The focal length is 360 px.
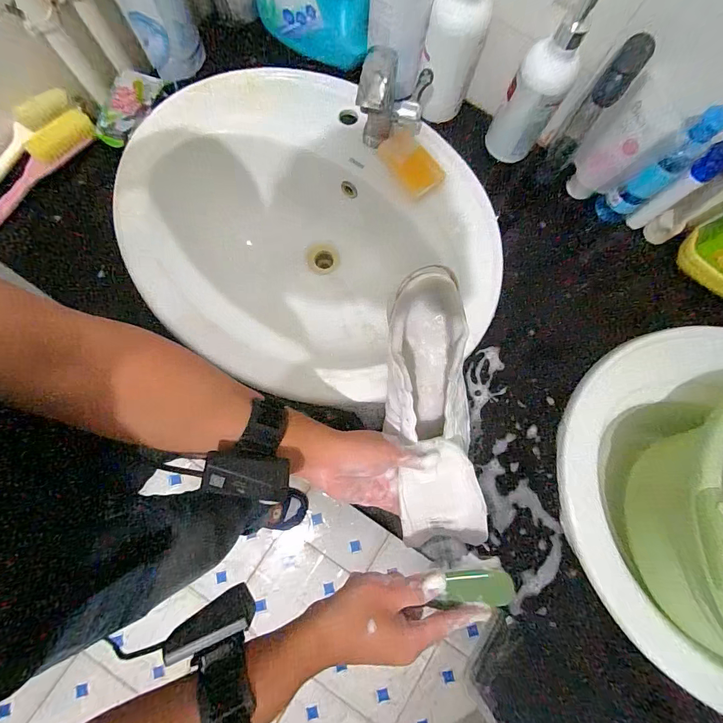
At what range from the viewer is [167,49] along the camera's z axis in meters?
0.484

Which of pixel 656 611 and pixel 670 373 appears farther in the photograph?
pixel 670 373

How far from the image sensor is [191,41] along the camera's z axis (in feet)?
1.661

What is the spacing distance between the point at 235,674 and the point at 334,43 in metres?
0.736

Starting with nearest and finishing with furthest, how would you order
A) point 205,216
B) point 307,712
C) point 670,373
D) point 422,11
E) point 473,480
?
point 473,480 → point 422,11 → point 670,373 → point 205,216 → point 307,712

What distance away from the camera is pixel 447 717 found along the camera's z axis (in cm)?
103.0

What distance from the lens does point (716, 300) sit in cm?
49.0

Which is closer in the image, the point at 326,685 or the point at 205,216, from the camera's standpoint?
the point at 205,216

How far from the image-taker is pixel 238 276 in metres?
0.563

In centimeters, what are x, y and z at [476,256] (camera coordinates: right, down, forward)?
(15.6, -14.3, 49.2)

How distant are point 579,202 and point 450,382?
364mm

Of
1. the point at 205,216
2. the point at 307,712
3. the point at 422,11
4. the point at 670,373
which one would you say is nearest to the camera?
the point at 422,11

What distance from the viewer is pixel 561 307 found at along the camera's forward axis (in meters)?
0.505

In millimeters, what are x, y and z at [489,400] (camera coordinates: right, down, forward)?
(168, 52, 474)

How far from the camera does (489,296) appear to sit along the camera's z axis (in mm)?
487

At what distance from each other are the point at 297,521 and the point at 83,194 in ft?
3.226

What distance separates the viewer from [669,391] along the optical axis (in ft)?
1.542

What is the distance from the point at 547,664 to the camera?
0.949m

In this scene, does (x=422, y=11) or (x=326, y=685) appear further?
(x=326, y=685)

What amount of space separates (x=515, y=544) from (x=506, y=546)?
0.012 meters

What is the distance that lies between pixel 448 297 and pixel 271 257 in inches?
13.26

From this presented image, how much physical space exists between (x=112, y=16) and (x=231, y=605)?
0.701 meters

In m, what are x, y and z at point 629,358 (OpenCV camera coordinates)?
(0.350, -0.004, 0.472)
